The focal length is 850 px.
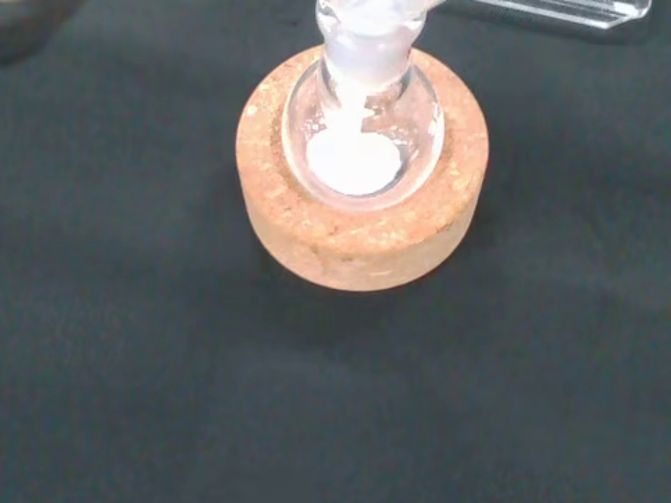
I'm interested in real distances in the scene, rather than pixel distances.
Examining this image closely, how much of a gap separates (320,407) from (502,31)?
6.23 inches

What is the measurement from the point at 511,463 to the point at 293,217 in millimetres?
96

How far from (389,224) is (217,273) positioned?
6.3cm

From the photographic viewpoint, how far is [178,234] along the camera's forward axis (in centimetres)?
28.1

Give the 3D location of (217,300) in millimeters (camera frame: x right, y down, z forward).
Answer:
(-38, 16, 271)

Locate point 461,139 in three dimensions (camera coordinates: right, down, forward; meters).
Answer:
(0.038, -0.034, 0.259)

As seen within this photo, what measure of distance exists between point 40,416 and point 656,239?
0.663 ft

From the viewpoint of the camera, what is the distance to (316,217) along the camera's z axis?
0.816 ft

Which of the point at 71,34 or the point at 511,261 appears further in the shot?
the point at 71,34

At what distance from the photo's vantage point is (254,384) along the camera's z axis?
259 mm

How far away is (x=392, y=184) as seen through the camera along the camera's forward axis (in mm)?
250

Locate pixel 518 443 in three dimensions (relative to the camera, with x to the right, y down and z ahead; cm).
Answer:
(5.4, 5.7, 25.1)

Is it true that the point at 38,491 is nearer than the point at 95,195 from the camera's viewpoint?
Yes

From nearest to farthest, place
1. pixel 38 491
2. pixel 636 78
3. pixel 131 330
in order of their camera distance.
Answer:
pixel 38 491 → pixel 131 330 → pixel 636 78

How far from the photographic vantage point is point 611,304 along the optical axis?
10.66 inches

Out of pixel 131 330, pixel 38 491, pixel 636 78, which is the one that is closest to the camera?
pixel 38 491

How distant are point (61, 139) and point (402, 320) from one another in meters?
0.14

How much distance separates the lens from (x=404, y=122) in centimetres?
24.5

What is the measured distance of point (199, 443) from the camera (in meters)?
0.25

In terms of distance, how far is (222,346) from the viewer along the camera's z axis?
264 millimetres

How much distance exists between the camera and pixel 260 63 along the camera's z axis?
313 mm

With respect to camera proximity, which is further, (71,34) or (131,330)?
(71,34)

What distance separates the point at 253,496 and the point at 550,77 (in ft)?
0.59
